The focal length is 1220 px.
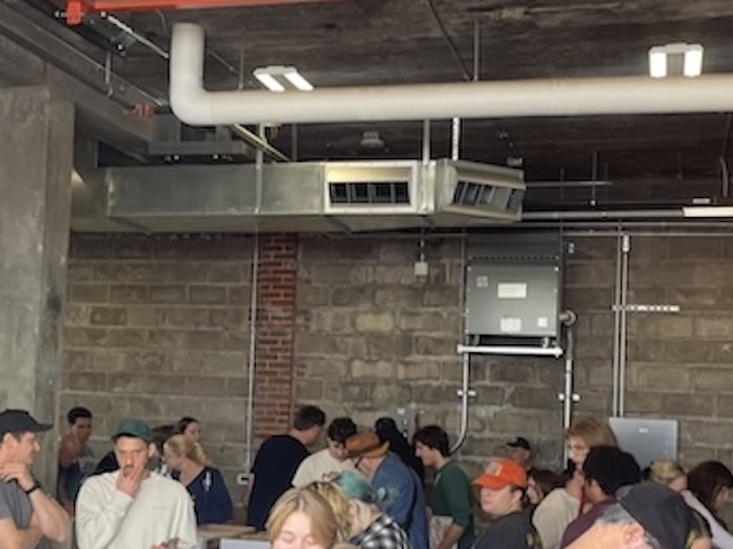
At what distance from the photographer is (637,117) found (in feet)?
28.2

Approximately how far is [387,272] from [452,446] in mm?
1704

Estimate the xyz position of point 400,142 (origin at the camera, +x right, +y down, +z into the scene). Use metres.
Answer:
(0.27, -1.09, 10.21)

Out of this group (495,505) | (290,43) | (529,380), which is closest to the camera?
(495,505)

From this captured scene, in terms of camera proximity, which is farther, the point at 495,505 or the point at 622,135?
the point at 622,135

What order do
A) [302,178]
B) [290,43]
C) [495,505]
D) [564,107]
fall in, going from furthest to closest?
[302,178] → [290,43] → [564,107] → [495,505]

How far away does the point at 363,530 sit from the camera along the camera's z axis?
14.3ft

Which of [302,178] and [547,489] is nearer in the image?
[547,489]

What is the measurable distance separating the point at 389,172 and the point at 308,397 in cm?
339

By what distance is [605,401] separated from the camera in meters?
10.7

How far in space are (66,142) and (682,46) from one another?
340 cm

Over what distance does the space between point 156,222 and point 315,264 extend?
248 centimetres

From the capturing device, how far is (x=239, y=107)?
6.15m

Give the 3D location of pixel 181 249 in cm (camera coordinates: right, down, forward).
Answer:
(-179, -24, 1174)

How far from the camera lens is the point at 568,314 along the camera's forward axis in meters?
10.9

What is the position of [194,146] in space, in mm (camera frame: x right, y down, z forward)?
(-1262, -938, 8926)

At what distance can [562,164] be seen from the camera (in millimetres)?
10349

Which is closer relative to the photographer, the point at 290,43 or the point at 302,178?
the point at 290,43

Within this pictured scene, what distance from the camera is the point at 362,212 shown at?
342 inches

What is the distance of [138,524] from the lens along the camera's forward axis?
5.07 metres

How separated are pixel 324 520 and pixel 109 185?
6449 millimetres

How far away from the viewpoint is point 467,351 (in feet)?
35.9

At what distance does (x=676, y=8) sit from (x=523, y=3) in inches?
30.5
